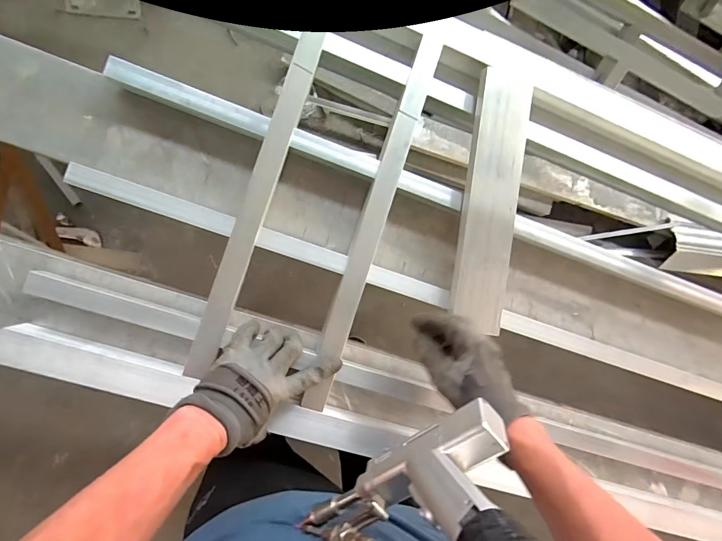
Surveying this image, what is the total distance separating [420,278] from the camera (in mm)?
568

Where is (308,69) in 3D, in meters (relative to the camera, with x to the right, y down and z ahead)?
(-0.067, -0.258, 0.495)

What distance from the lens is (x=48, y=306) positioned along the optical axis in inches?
18.91

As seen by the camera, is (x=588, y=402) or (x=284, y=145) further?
(x=588, y=402)

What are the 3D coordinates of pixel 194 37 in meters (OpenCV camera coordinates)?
(-0.496, -0.692, 1.151)

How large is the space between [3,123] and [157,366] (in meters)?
0.349

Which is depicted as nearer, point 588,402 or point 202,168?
point 202,168

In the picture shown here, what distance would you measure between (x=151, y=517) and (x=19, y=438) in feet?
3.863

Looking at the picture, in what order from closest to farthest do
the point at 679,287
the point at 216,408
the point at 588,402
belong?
1. the point at 216,408
2. the point at 679,287
3. the point at 588,402

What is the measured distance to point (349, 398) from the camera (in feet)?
1.814

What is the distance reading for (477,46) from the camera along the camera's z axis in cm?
54.3

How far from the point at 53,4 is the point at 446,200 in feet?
4.232

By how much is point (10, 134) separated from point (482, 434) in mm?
620

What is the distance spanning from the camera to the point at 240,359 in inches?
17.87

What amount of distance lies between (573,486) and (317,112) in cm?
115.3

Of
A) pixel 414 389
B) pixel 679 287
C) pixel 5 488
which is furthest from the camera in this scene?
pixel 5 488

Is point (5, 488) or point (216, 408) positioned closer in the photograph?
point (216, 408)

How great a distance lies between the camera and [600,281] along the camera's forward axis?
620 mm

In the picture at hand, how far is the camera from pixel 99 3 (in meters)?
1.110

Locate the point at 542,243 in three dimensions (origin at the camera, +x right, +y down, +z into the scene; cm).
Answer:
(26.8, -3.9, 57.3)

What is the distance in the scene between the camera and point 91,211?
43.33 inches

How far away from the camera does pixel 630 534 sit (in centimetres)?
30.3

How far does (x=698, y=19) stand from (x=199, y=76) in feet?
3.914
